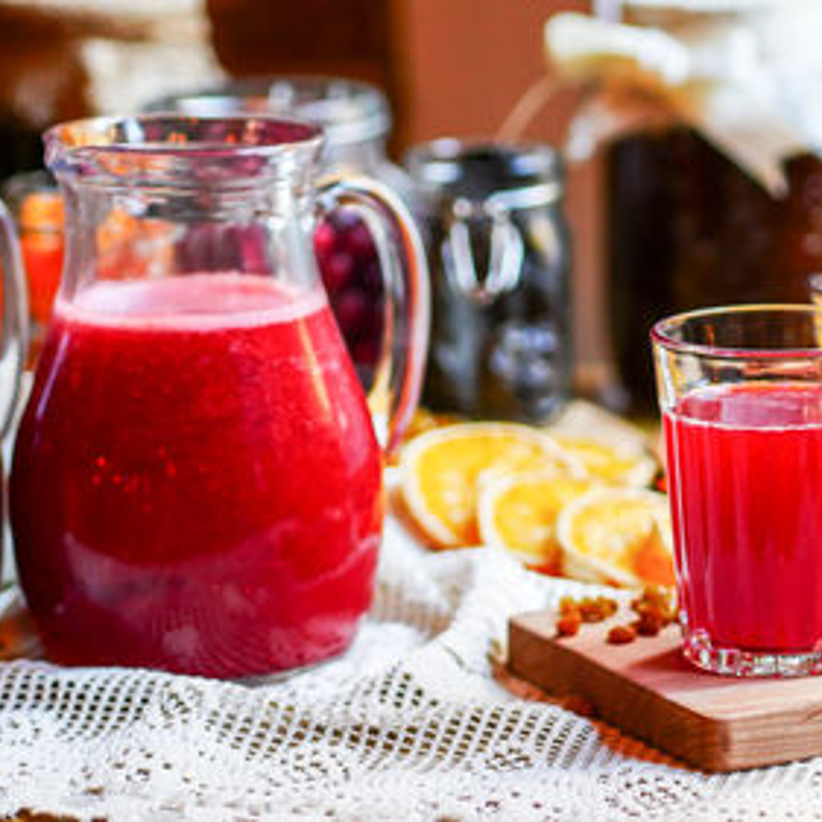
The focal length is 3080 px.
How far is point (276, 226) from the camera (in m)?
0.92
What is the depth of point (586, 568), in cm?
101.4
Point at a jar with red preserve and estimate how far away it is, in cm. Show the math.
Location: (340, 153)
Endpoints: (285, 77), (393, 346)
Span in the image = √((393 - 285)² + (346 - 77)²) = 290 px
Physical span ≈ 11.3 cm
Depth = focal length × physical span / span in the image = 3080 × 11.3 / 290 = 120.0 cm
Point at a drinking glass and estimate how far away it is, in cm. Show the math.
Location: (776, 481)
Endpoints: (773, 305), (776, 674)
Span in the image = √((776 - 773)² + (674 - 305)²) = 369 px
Physical span ≈ 10.6 cm
Depth = focal length × physical span / span in the image = 3080 × 10.6 / 369 = 88.5 cm
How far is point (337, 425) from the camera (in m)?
0.93
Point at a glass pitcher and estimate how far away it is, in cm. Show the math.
Location: (206, 402)
Endpoints: (194, 671), (212, 121)
Span in the image = √((212 - 194)² + (671 - 121)²) = 550 px
Physical span ≈ 16.3 cm
Depth = focal length × physical span / span in the image = 3080 × 16.3 / 550 = 91.3 cm
